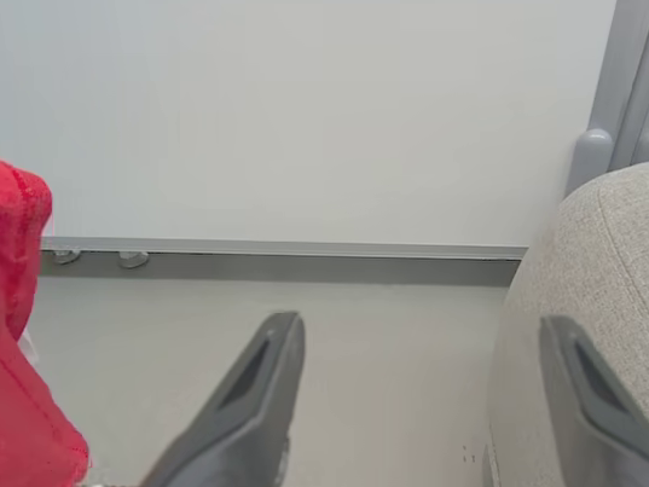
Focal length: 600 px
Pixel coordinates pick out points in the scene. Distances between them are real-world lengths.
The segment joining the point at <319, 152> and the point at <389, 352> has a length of 0.245 m.
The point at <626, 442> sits 0.070 m from the camera.
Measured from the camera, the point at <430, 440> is 0.594 m away.
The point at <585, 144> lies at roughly 0.634 m from the camera.
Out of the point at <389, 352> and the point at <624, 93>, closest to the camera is the point at <624, 93>.
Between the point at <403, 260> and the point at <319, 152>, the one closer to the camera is the point at <319, 152>.
